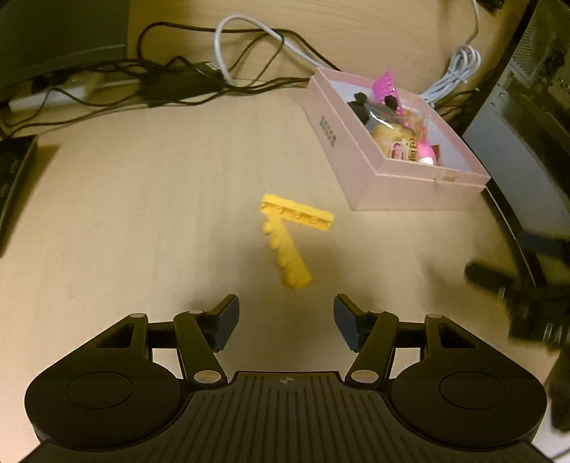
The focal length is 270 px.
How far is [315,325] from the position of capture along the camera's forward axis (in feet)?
0.61

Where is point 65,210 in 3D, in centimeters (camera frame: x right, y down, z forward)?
(-19.9, -1.7, 17.7)

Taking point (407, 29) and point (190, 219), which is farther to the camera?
point (407, 29)

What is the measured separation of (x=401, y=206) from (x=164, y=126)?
28.2 centimetres

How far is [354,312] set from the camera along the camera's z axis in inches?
4.24

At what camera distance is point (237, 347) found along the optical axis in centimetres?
16.2

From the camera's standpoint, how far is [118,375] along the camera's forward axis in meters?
0.05

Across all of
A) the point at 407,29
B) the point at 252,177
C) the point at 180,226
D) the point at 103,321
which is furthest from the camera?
the point at 407,29

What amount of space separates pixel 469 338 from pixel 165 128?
12.38 inches

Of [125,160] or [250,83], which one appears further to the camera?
[250,83]

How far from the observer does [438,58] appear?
355 millimetres

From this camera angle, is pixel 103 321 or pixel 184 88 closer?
pixel 103 321

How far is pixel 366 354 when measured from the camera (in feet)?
0.22

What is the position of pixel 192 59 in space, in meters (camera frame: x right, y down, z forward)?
(-0.145, -0.258, 0.328)

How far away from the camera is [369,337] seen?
79mm

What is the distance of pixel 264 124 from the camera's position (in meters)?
0.31

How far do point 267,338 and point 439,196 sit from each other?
0.823 feet

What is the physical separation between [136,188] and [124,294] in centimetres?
10.0

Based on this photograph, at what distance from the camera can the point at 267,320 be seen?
0.585 ft

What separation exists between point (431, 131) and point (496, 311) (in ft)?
0.94

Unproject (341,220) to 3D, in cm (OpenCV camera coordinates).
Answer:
(5.0, -0.8, 25.0)

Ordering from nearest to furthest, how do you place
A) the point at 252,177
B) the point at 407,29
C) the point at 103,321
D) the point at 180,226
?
the point at 103,321 < the point at 180,226 < the point at 252,177 < the point at 407,29

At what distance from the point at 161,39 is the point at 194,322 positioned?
40.0cm
